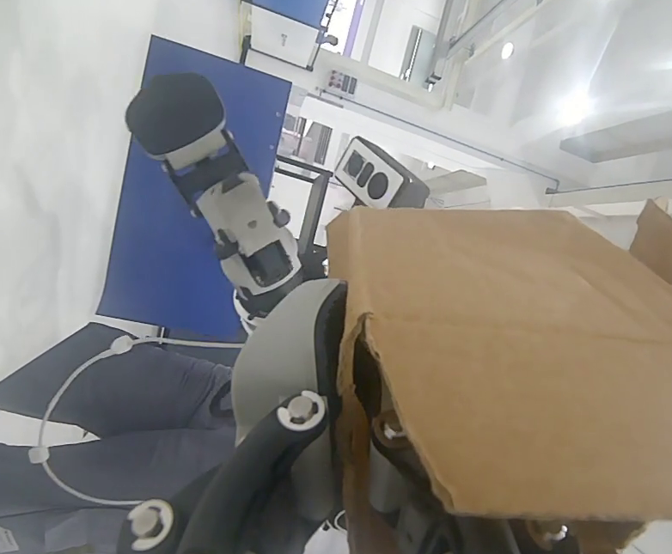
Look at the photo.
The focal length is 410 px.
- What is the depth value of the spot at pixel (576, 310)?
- 107 mm
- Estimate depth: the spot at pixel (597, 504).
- 64 mm
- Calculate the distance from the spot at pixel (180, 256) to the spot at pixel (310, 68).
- 6102 mm
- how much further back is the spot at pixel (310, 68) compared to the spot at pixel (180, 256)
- 5390 mm
